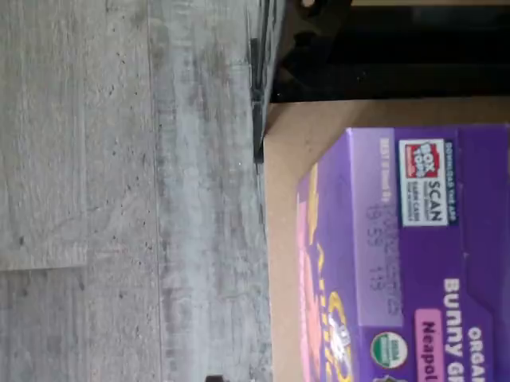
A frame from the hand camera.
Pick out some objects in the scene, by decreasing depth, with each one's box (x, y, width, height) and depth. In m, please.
- brown cardboard box: [265, 98, 245, 284]; 0.344 m
- black metal frame: [271, 0, 239, 103]; 0.287 m
- purple snack box: [297, 125, 213, 257]; 0.136 m

